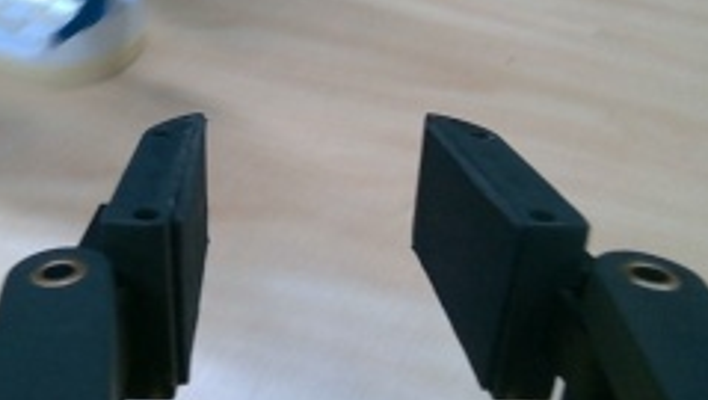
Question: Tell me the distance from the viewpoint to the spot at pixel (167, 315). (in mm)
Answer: 73 millimeters

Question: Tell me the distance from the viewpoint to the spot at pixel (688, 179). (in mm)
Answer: 243 millimeters

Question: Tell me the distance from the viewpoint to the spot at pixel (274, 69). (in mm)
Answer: 258 millimeters

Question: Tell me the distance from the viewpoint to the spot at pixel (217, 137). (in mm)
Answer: 227 millimeters

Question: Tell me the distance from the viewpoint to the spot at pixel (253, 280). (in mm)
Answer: 190 millimeters

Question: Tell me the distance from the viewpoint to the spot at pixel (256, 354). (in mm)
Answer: 175 millimeters

